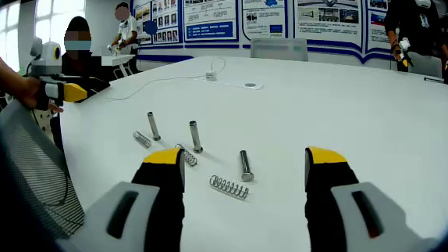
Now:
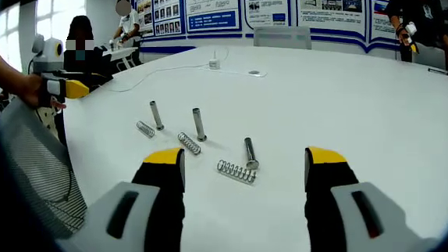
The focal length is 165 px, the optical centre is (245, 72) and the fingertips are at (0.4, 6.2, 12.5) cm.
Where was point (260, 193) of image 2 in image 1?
[255, 206]
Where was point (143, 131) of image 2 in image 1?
[139, 141]
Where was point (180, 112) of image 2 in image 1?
[177, 124]
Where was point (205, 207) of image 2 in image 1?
[201, 218]
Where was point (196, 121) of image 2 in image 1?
[192, 133]
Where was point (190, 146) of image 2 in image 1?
[187, 158]
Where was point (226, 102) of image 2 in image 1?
[222, 115]
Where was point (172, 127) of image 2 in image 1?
[169, 139]
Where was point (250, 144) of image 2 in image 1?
[245, 156]
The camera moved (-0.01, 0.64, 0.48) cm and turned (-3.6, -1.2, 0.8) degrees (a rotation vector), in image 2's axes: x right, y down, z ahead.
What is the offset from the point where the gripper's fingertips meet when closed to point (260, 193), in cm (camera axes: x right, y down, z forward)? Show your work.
In image 1: (255, 206)
Lens distortion: too large to triangulate
Estimated depth ≈ 15.5 cm
Right of the camera ≈ 1.7 cm
Down from the camera ≈ 14.2 cm
From the fingertips = (right, down, depth) - fingertips = (1.7, 14.2, 15.5) - (0.4, 6.2, 12.5) = (1.3, 8.0, 3.0) cm
Is that point where the fingertips would close? no
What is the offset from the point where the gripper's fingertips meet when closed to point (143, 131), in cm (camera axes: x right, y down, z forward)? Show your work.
In image 1: (139, 141)
Lens distortion: too large to triangulate
Estimated depth ≈ 25.7 cm
Right of the camera ≈ -19.6 cm
Down from the camera ≈ 11.2 cm
From the fingertips = (right, down, depth) - fingertips = (-19.6, 11.2, 25.7) - (0.4, 6.2, 12.5) = (-20.0, 5.0, 13.2) cm
Is that point where the fingertips would close? no
